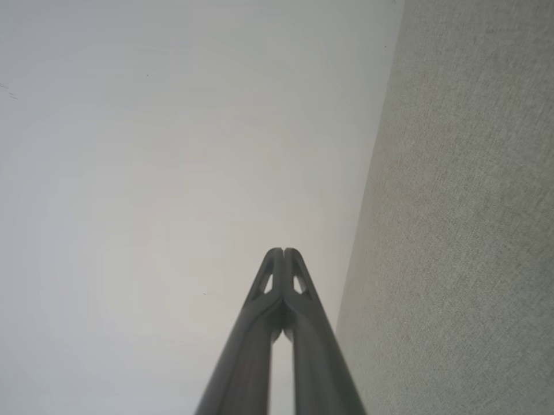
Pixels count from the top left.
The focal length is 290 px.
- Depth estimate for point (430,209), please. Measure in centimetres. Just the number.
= 22.4
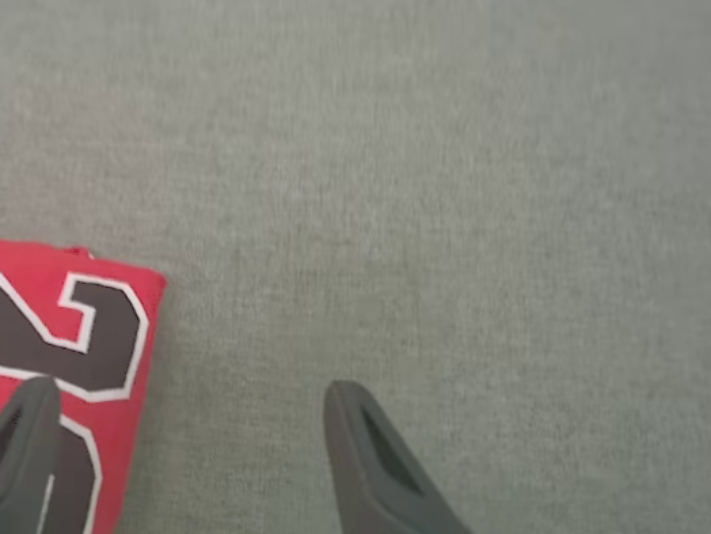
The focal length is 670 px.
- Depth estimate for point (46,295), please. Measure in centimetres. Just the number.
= 15.6
